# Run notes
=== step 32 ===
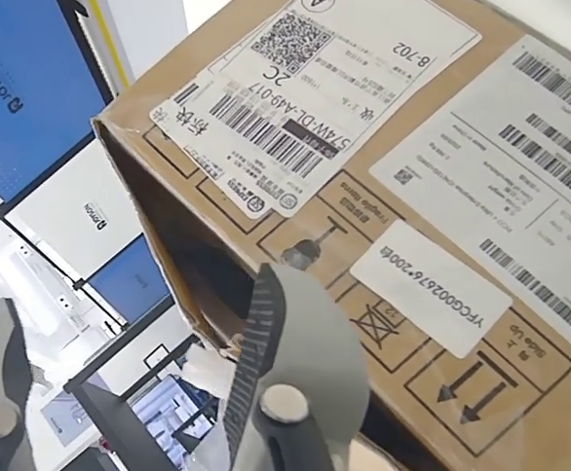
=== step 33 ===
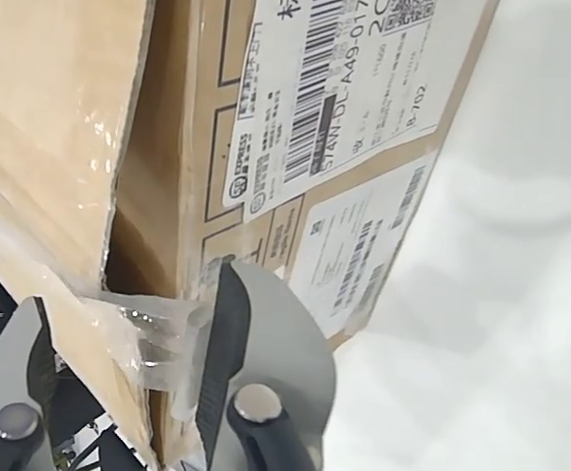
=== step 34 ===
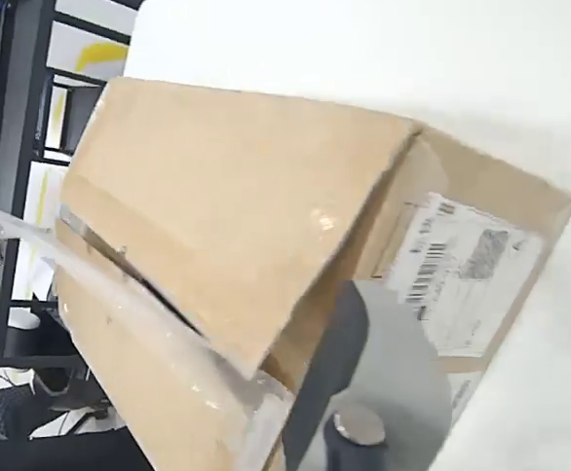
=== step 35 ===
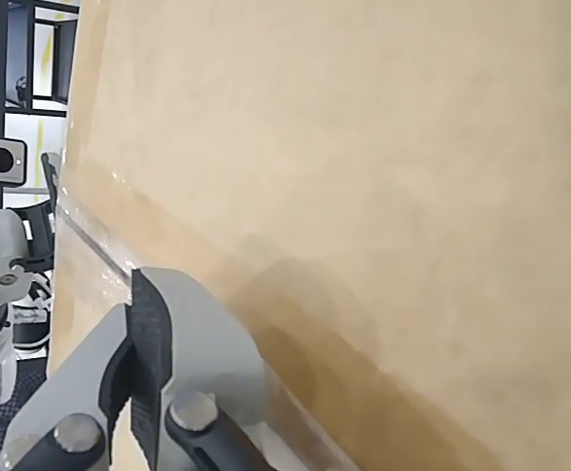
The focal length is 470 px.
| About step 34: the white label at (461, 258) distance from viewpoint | 9.8 inches |
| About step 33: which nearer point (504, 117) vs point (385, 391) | Point (504, 117) |
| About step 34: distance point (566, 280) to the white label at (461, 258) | 3.8 inches |
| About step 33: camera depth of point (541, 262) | 9.5 inches |
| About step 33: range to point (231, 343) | 4.0 inches |
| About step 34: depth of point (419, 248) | 8.8 inches |
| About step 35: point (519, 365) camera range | 3.1 inches |
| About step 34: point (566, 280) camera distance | 12.2 inches |
